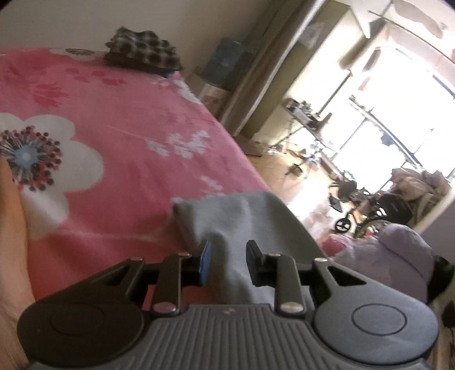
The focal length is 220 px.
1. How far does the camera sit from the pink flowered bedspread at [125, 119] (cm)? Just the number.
39.0
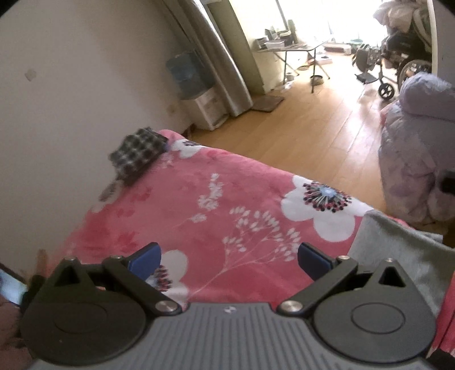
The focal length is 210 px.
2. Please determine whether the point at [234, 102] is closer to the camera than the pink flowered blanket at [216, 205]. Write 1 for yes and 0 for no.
0
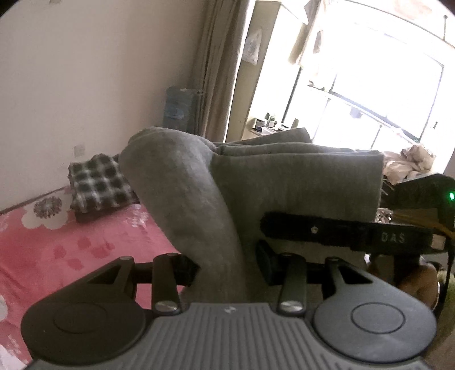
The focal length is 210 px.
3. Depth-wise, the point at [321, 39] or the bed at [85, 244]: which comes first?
bed at [85, 244]
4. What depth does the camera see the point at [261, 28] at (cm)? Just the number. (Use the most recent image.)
134.7
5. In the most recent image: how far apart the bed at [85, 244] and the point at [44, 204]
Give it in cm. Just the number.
27.8
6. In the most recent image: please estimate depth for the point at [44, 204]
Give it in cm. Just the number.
57.0
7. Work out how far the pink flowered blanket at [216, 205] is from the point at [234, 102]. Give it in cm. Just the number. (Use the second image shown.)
144.9
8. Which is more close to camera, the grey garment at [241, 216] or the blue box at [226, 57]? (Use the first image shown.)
grey garment
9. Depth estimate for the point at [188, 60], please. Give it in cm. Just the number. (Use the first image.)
149.0
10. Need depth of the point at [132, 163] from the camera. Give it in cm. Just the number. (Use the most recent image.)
11.7
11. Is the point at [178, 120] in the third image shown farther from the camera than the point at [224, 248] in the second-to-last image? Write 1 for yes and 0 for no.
1
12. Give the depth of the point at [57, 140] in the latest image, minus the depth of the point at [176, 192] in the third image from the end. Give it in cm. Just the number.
71.9
